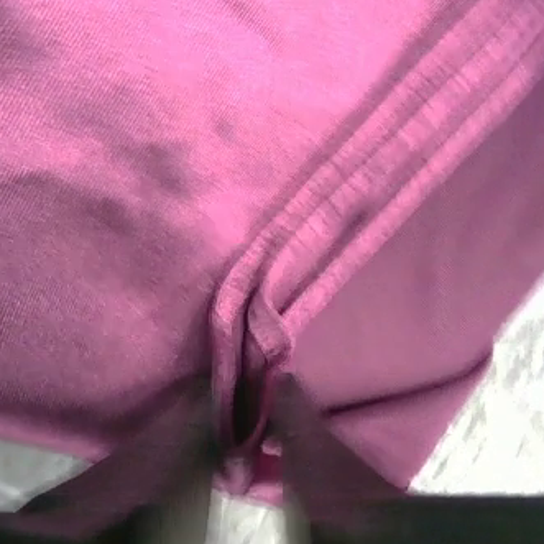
> Along the viewing direction, how far away is the cloth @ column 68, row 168? Reply in plain English.
The estimated depth of the cloth from the camera is 4.6 inches.
> Check whether the end effector's approach axis comes within 1 inch of the cloth. Write 1 for yes and 0 for no.
0
